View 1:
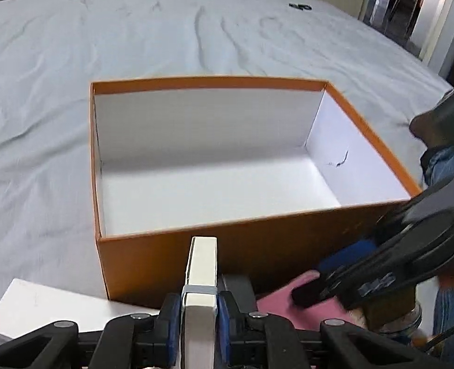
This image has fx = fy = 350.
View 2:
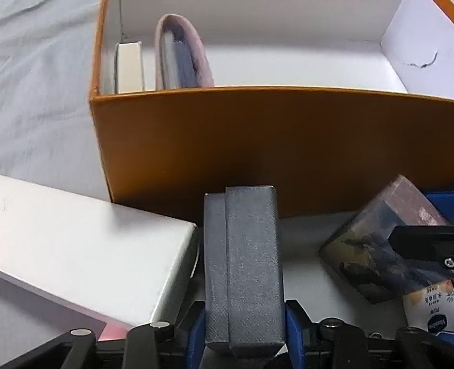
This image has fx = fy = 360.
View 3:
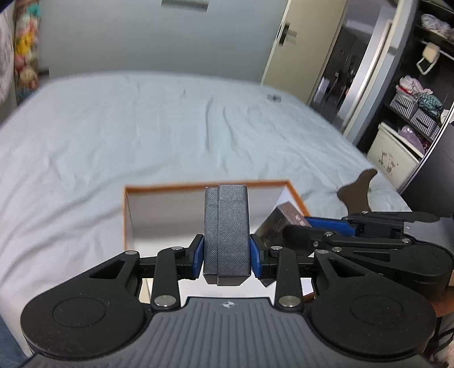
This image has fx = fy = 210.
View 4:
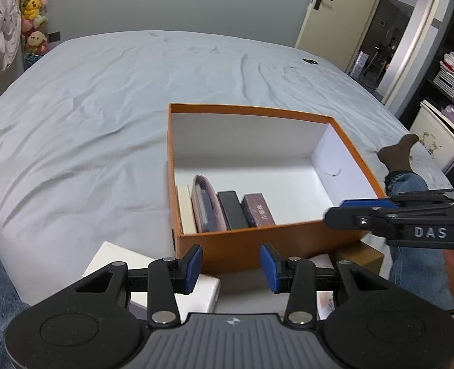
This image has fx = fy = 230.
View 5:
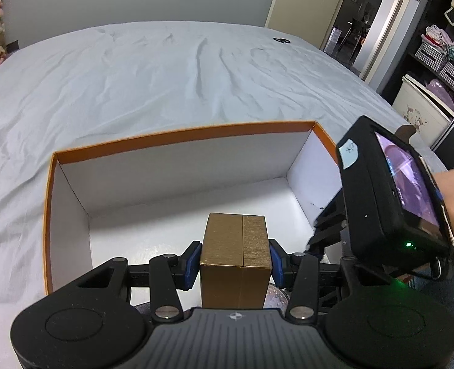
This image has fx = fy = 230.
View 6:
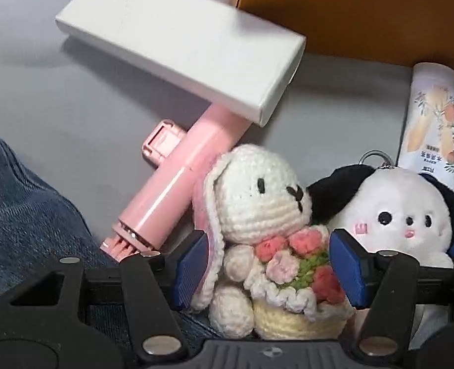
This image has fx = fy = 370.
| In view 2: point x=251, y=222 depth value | 14 cm |
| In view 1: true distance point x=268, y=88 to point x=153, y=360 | 33 cm |
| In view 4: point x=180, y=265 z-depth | 10 cm |
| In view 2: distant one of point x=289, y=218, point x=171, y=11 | Point x=171, y=11 |
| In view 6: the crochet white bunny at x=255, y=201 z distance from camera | 17 cm |
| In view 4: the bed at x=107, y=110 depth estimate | 40 cm |
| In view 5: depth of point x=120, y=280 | 8 cm |
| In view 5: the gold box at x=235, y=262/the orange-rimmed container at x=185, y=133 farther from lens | The orange-rimmed container |
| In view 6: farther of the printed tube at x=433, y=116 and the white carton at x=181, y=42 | The printed tube |
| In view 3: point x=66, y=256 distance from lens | 24 cm |
